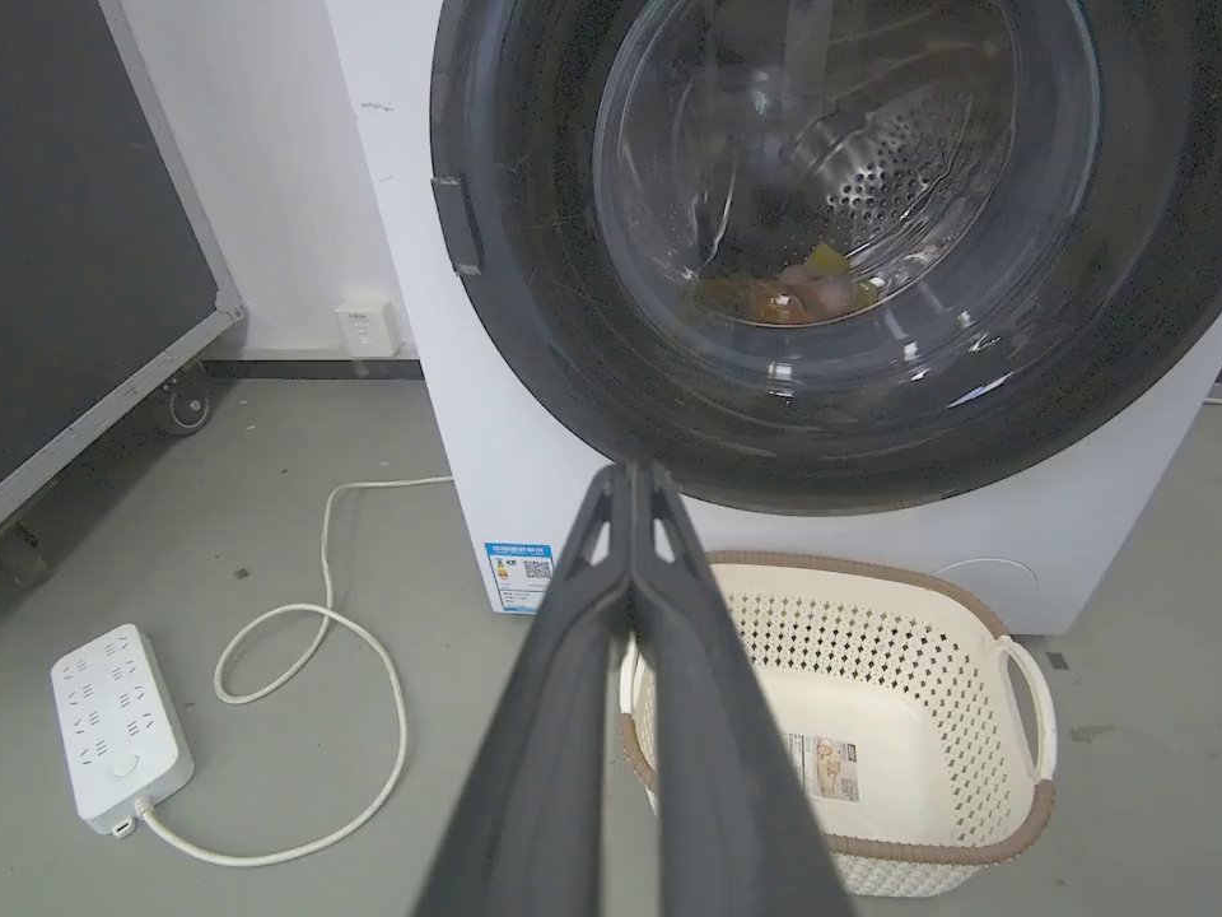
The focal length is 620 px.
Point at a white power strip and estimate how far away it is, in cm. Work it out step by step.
Pixel: (120, 727)
Edge pixels: (65, 752), (175, 712)
Apparent span = √((175 - 65)² + (752 - 712)²) = 117 px
Physical span ≈ 11.3 cm
Distance = focal length · physical span / apparent span = 620 · 11.3 / 117 = 59.9 cm
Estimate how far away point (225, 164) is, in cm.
98.6
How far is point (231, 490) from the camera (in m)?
0.968
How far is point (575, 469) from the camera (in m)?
0.556
